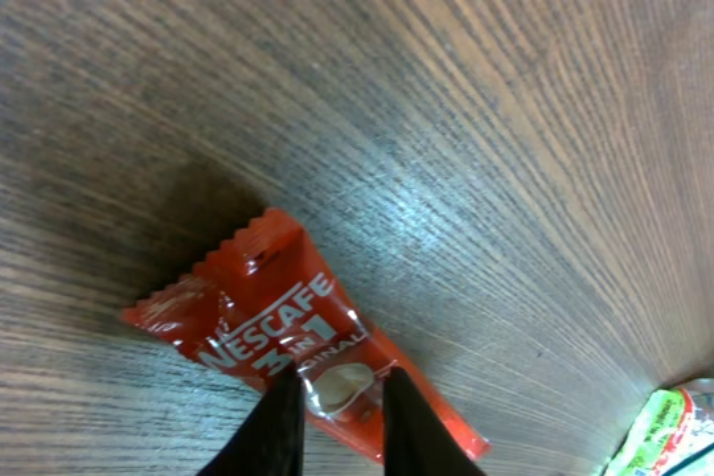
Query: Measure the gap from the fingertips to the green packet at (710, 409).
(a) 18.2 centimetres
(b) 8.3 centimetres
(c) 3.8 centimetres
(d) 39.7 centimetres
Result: d
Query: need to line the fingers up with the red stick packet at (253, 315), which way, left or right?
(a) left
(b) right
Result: a
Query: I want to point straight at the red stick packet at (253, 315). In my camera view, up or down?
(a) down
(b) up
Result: b
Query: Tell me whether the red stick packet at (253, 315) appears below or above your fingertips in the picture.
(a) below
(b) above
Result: b
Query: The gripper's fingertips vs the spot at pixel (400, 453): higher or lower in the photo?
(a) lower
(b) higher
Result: b
